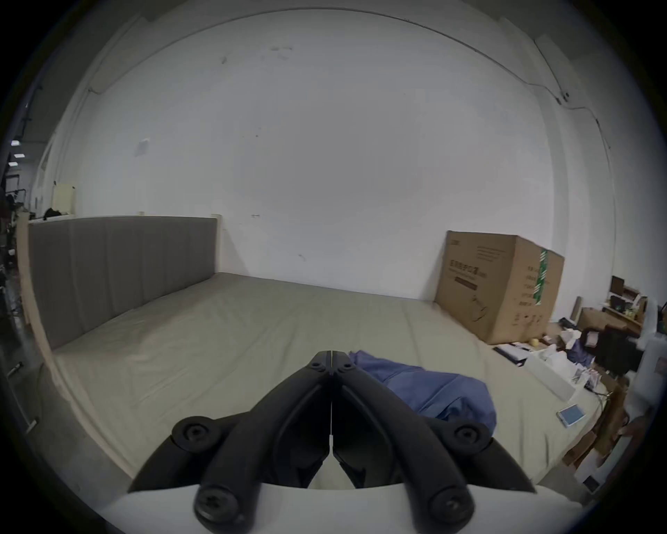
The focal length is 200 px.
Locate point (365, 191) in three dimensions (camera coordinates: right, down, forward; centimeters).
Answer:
(19.4, -46.9, 113.9)

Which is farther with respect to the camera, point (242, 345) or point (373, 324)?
point (373, 324)

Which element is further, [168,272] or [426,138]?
[426,138]

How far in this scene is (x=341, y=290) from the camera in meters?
1.207

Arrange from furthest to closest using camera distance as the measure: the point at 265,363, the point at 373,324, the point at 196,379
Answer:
the point at 373,324 > the point at 265,363 > the point at 196,379

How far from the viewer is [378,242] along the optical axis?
3.929ft

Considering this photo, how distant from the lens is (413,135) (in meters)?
1.059

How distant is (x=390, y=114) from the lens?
1030 millimetres

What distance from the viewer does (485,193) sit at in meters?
1.125

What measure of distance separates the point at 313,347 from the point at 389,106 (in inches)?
58.38

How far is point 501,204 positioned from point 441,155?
2.141 ft

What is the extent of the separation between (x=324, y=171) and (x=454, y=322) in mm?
1140

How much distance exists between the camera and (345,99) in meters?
1.009

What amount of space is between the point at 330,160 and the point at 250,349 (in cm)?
109.7

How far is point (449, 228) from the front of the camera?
1180 mm

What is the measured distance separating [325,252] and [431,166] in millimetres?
917

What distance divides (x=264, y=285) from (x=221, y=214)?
1.931 ft

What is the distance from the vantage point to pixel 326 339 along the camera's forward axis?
0.622 metres

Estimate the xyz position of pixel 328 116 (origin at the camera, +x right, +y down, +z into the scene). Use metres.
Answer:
(-0.037, -0.978, 1.039)

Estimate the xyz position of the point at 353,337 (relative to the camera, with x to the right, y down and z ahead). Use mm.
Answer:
(70, 244, 661)

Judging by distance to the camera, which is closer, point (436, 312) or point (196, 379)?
point (196, 379)

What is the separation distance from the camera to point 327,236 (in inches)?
46.86

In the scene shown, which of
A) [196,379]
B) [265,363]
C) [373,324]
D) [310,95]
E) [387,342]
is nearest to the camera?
[196,379]
